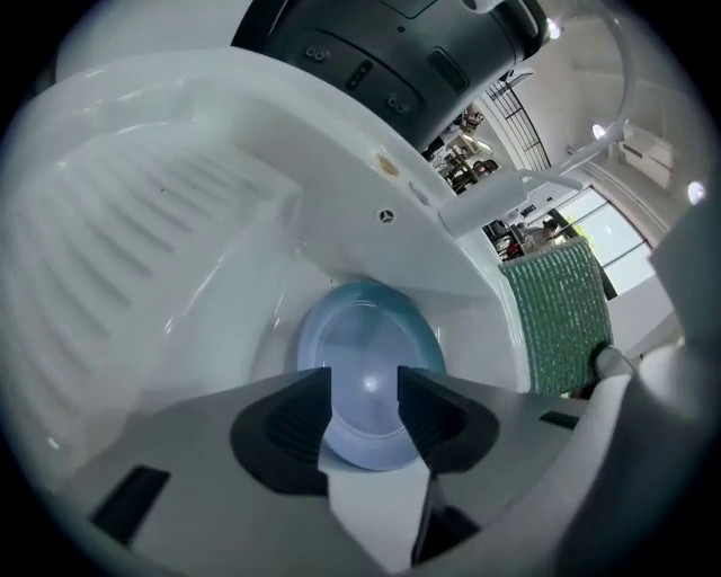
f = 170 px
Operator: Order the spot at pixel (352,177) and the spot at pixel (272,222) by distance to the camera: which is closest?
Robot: the spot at pixel (272,222)
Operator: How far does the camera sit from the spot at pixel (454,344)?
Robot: 30.6 centimetres
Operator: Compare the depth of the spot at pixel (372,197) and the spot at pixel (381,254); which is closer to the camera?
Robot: the spot at pixel (372,197)
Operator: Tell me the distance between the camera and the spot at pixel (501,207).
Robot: 16.7 centimetres
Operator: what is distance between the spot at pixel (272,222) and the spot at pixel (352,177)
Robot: 9.4 centimetres
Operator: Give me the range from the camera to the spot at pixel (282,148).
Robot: 13.3 centimetres
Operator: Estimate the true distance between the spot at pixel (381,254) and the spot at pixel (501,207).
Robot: 17.1 centimetres
